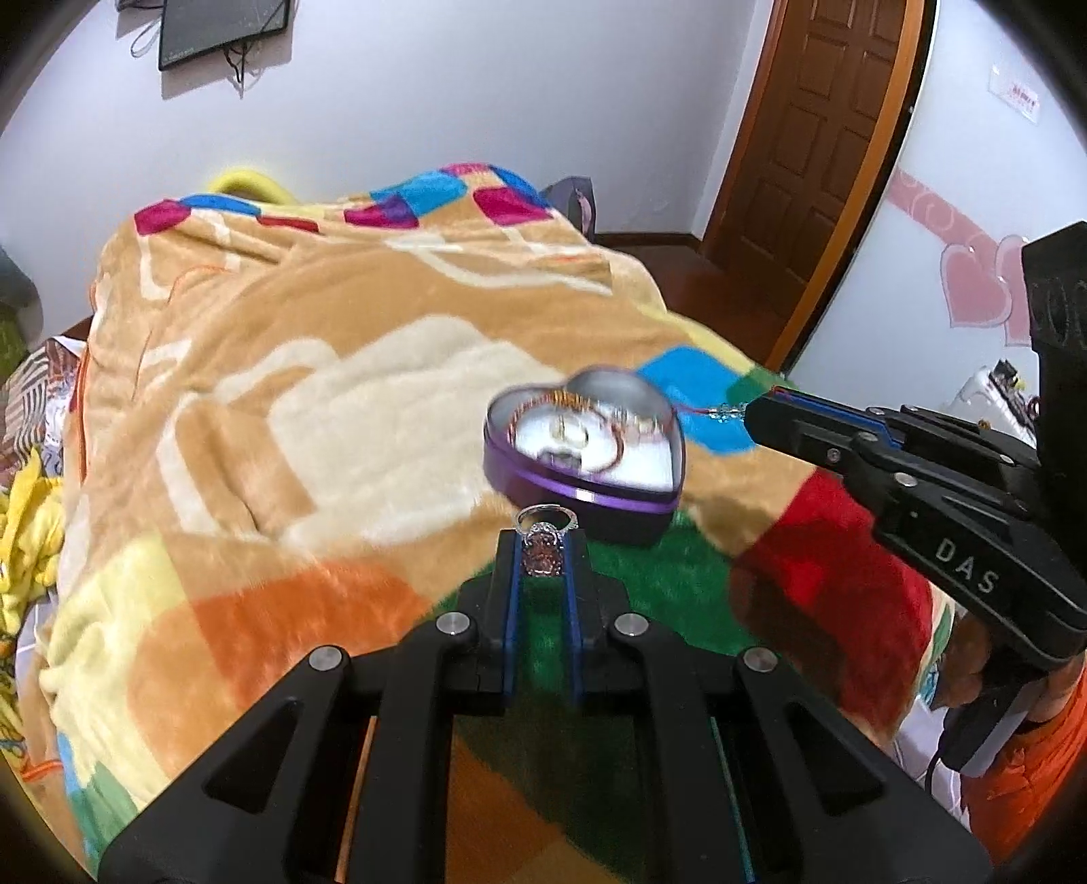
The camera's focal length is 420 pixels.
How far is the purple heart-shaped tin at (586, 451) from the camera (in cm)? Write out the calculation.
True span ≈ 9.2 cm
Edge pixels: (483, 438), (686, 465)
Span in the image = √((686 - 483)² + (465 - 438)²) = 205 px
Distance from the camera = focal length × true span / span in the image = 420 × 9.2 / 205 = 18.8 cm
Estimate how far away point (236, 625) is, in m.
0.116
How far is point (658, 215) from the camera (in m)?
1.778
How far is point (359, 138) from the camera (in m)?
0.940
